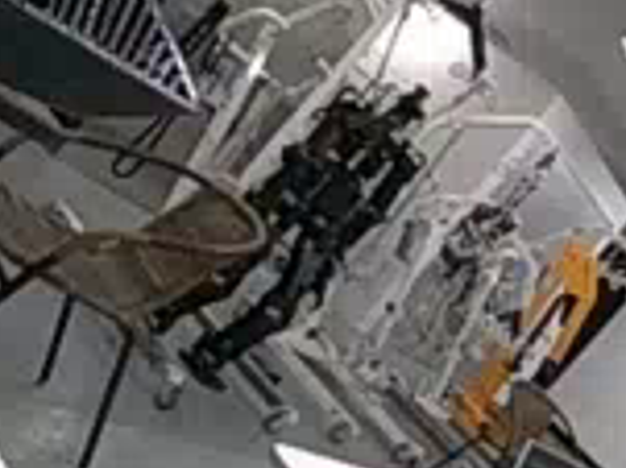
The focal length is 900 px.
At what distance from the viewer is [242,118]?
416.8 cm

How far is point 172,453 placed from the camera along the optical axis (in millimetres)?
2810

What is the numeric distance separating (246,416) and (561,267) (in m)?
3.388

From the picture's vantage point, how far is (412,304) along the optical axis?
539.9 centimetres

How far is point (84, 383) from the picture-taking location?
2844 mm

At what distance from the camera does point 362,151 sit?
3377 millimetres

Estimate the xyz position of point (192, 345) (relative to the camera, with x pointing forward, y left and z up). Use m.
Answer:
(3.579, 0.438, -0.433)

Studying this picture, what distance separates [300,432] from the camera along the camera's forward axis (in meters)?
3.785

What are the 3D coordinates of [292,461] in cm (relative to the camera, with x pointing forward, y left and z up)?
(118.3, 2.5, -29.8)

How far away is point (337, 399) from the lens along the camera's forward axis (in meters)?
4.525

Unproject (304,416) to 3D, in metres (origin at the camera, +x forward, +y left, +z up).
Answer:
(3.941, 0.027, -0.792)

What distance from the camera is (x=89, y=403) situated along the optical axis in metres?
2.728

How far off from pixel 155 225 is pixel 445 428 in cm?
365.7

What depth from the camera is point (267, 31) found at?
3.847m

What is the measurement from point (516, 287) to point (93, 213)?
2391 millimetres
